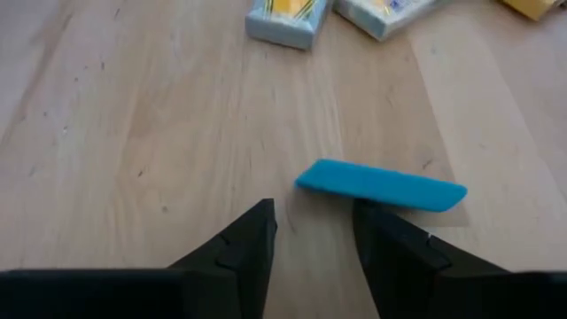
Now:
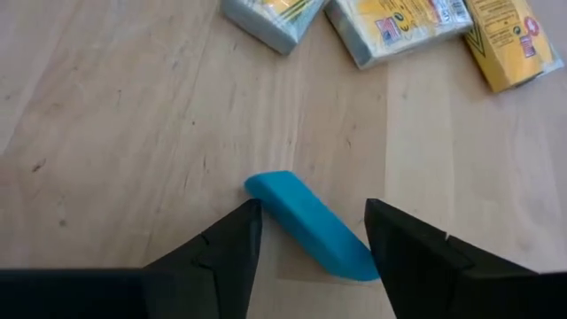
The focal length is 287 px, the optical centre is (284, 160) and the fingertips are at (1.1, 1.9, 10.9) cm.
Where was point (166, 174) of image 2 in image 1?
[233, 159]
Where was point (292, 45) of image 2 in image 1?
[311, 37]
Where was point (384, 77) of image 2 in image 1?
[406, 41]
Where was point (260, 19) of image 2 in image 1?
[278, 26]
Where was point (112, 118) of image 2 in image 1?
[185, 129]
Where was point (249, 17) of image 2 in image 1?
[269, 28]
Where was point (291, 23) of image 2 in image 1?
[304, 20]
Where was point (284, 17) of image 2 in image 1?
[298, 17]
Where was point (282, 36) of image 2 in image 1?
[299, 33]
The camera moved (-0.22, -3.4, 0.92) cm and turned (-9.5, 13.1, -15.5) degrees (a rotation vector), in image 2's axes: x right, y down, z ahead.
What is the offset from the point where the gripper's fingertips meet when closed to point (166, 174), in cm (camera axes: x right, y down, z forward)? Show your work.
Match in image 1: (233, 159)
Lens distortion: small
Corrected for the turn = (233, 159) rotated by (9.5, -13.1, 15.5) degrees = (169, 85)
Shift in y = 85 − 174 = -89 px
Pixels from centre = 85 − 160 = -75 px
Depth = (focal length × move down − pixels from centre × move ahead) / shift = (287 × (-3.4) − (-75) × 0.92) / (-89) = (-975.8 − (-69)) / (-89) = -906.8 / (-89) = 10.2 cm
Right of the camera = (x − centre x) × depth / focal length = (166 − 284) × 10.2 / 287 = -4.2 cm
Down from the camera = (y − centre y) × depth / focal length = (174 − 160) × 10.2 / 287 = 0.5 cm
Offset = (right, down, depth) − fingertips = (-4.2, 0.5, 10.2) − (1.1, 1.9, 10.9) = (-5.3, -1.4, -0.7) cm
Between the fingers? no
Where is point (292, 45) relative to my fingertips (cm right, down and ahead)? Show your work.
Match in image 1: (311, 37)
Lens distortion: small
Corrected for the turn = (311, 37) rotated by (9.5, -13.1, 15.5) degrees = (287, -18)
Shift in y = -18 − 45 = -63 px
Pixels from centre = -18 − 160 = -178 px
Depth = (focal length × move down − pixels from centre × move ahead) / shift = (287 × (-3.4) − (-178) × 0.92) / (-63) = (-975.8 − (-163.76)) / (-63) = -812.04 / (-63) = 12.9 cm
Right of the camera = (x − centre x) × depth / focal length = (292 − 284) × 12.9 / 287 = 0.4 cm
Down from the camera = (y − centre y) × depth / focal length = (45 − 160) × 12.9 / 287 = -5.2 cm
Offset = (right, down, depth) − fingertips = (0.4, -5.2, 12.9) − (1.1, 1.9, 10.9) = (-0.7, -7.1, 2.0) cm
Between the fingers? no
